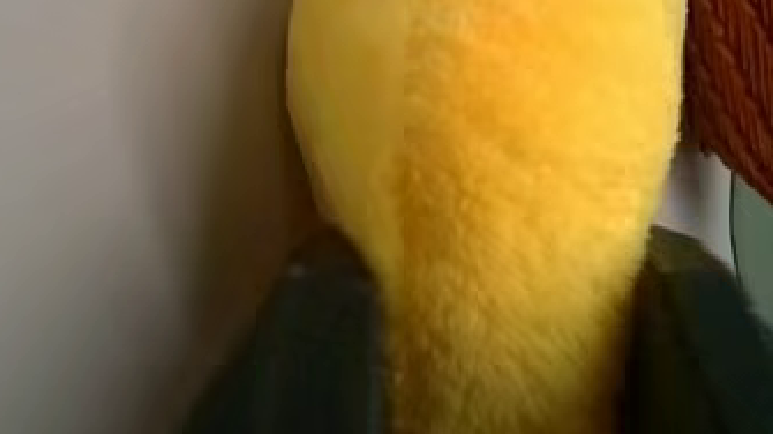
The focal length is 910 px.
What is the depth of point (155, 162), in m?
0.09
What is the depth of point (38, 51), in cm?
8.0
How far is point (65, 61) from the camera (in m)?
0.08
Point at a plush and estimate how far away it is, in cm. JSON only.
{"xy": [497, 91], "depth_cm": 7.7}
